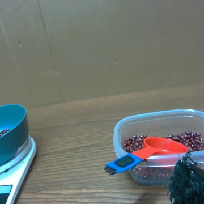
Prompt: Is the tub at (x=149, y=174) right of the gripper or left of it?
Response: My answer: right.

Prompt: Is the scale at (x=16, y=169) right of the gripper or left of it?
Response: My answer: left.

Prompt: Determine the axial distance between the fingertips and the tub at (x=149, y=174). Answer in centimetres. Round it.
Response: Roughly 13 centimetres.

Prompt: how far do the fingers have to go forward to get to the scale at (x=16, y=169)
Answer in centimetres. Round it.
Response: 19 centimetres.

